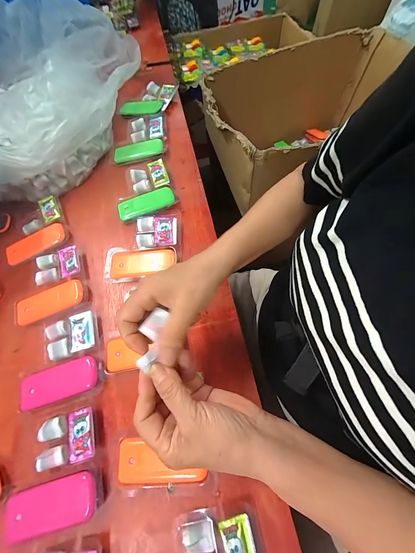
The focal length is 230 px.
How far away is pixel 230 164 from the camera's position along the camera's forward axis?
0.613 metres

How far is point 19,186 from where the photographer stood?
0.409 m

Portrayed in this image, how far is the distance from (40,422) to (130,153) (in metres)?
0.481

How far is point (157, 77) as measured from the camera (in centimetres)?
61.3

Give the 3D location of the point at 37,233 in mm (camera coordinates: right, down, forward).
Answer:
(-298, -75, 400)

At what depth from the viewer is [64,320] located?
0.337 meters

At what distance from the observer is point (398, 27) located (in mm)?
1193

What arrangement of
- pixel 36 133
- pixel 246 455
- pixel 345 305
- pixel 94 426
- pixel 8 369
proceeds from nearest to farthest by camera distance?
pixel 246 455
pixel 345 305
pixel 94 426
pixel 8 369
pixel 36 133

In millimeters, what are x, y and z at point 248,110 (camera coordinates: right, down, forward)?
(137, -555, 764)

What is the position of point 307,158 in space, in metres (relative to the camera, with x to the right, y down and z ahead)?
(0.215, -0.253, 0.491)

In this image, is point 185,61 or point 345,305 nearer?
point 345,305

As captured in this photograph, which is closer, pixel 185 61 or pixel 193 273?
pixel 193 273

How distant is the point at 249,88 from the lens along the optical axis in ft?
2.289

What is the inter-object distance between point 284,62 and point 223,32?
1.231ft

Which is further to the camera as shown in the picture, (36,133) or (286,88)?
(286,88)

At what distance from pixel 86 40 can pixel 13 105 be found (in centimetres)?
20.2

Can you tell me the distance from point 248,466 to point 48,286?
367mm

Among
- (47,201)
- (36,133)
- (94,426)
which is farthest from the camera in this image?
(47,201)

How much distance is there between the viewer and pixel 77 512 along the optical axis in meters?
0.244

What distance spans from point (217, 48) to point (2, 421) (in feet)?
3.994

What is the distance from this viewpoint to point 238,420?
0.185 metres

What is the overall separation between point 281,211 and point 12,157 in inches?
16.76

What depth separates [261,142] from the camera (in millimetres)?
880
